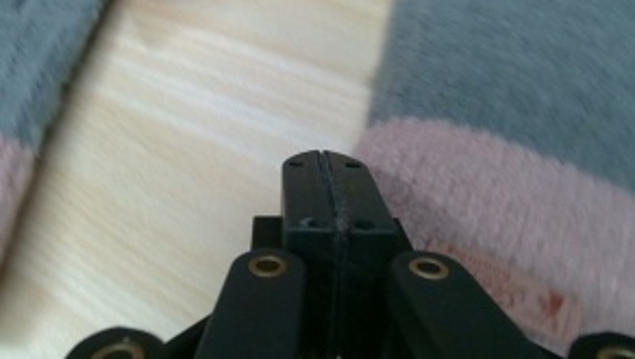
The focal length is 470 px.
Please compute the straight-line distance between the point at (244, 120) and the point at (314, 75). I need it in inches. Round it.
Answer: Just about 1 inch.
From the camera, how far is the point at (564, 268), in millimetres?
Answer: It's roughly 118 millimetres from the lens.
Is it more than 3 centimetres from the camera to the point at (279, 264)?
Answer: yes
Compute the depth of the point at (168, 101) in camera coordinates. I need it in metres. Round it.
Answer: Maybe 0.14 metres.
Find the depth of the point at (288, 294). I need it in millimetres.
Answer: I'd say 66 millimetres.
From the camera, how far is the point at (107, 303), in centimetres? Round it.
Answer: 12 centimetres from the camera.
